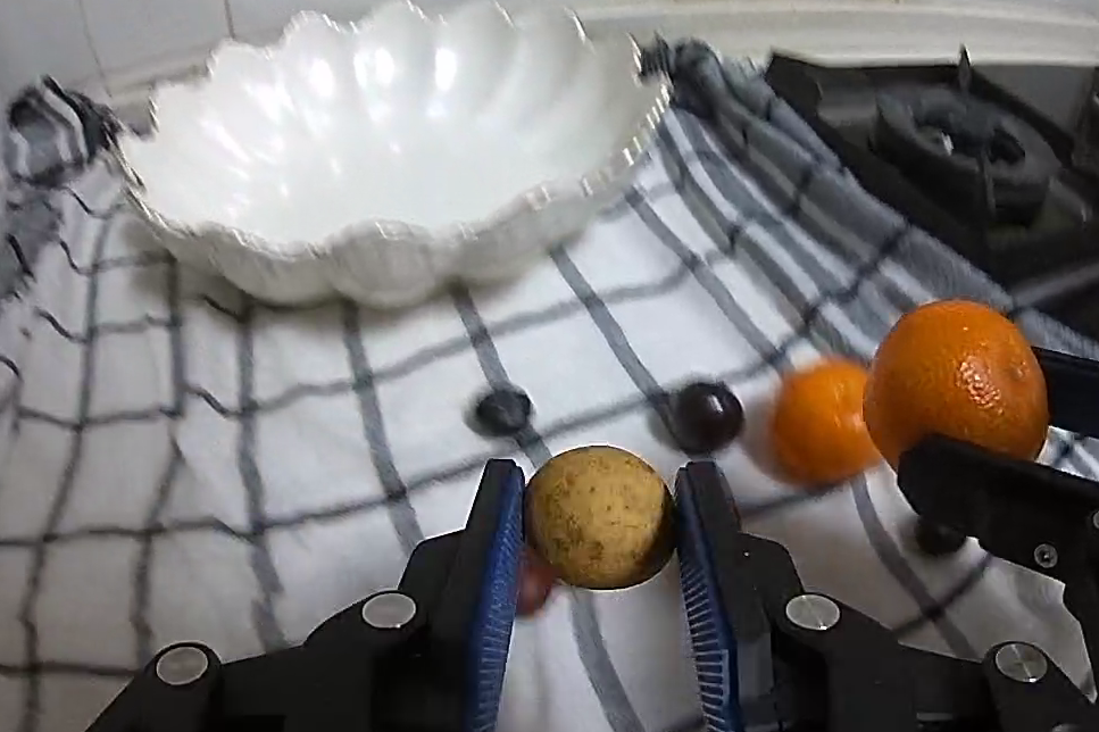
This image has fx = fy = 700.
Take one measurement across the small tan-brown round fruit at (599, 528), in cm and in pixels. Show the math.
Real size ≈ 2.6 cm
Endpoints: (599, 444), (599, 590)
Apparent size = 590 − 444 = 146 px
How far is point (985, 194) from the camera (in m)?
0.292
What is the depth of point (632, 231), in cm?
35.6
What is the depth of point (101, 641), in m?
0.173
